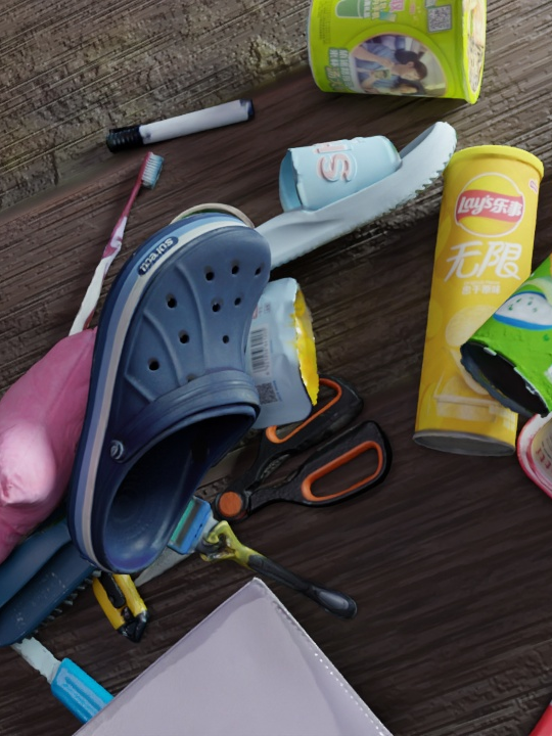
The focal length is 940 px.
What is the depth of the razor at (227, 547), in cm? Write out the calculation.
Opposite edges: (180, 517), (350, 618)
Physical span parallel to the image plane ≈ 14.3 cm
Span in the image = √((350 - 180)² + (618 - 517)²) = 198 px
Depth = focal length × physical span / span in the image = 940 × 14.3 / 198 = 67.9 cm
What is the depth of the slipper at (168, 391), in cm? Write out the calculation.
Opposite edges: (206, 211), (140, 571)
Physical span parallel to the image plane ≈ 23.9 cm
Span in the image = √((206 - 140)² + (571 - 211)²) = 366 px
Depth = focal length × physical span / span in the image = 940 × 23.9 / 366 = 61.4 cm
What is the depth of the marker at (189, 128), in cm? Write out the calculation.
Opposite edges: (106, 143), (253, 108)
Physical span parallel to the image plane ≈ 12.9 cm
Span in the image = √((253 - 106)² + (143 - 108)²) = 151 px
Depth = focal length × physical span / span in the image = 940 × 12.9 / 151 = 80.3 cm
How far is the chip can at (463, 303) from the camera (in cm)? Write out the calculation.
Opposite edges: (496, 144), (464, 455)
Physical span parallel to the image plane ≈ 22.3 cm
Span in the image = √((496 - 464)² + (455 - 144)²) = 313 px
Depth = focal length × physical span / span in the image = 940 × 22.3 / 313 = 67.0 cm
